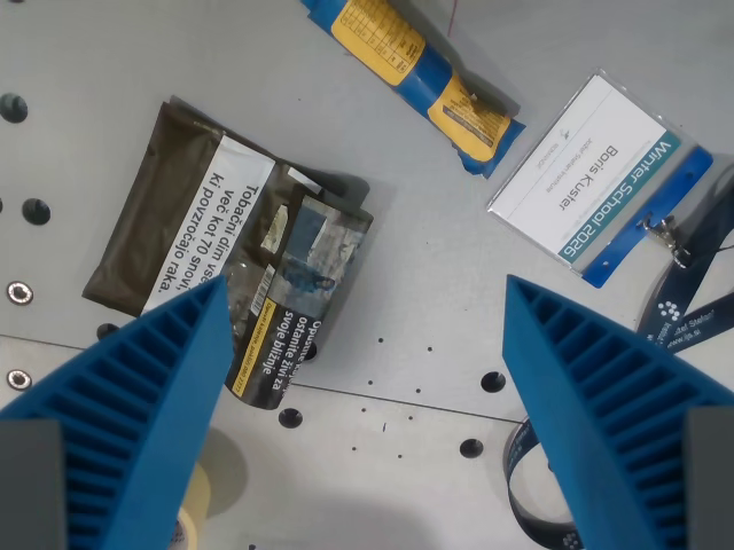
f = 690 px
[request] If a text caption were centered exactly between the blue lanyard and the tape roll, on which side of the caption would the blue lanyard be: left or right?
[reply] right
[request] When pixel columns are numbered from the left, which object has the smaller column index, the tape roll or the blue lanyard?
[reply] the tape roll
[request] Which way do you tap the name badge, left or right in this view, to open the gap between it and the dark tobacco pouch?
[reply] right
